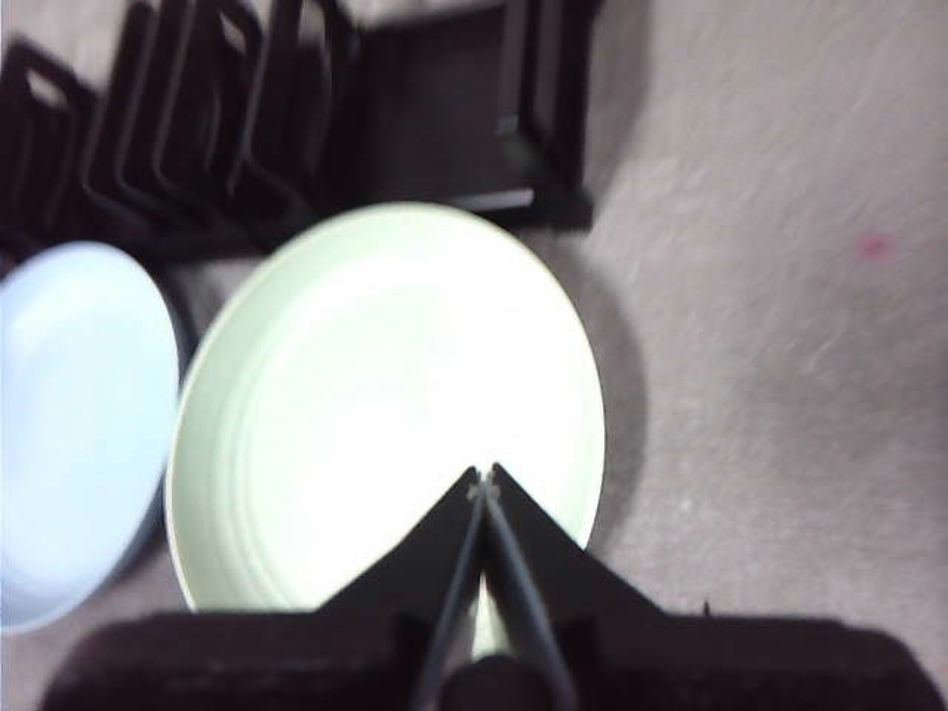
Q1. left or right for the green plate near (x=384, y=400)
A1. Left

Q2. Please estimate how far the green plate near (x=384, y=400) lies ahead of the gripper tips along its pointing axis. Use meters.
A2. 0.148 m

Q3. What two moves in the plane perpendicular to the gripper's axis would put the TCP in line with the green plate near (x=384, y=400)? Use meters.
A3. 0.044 m to the left and 0.052 m down

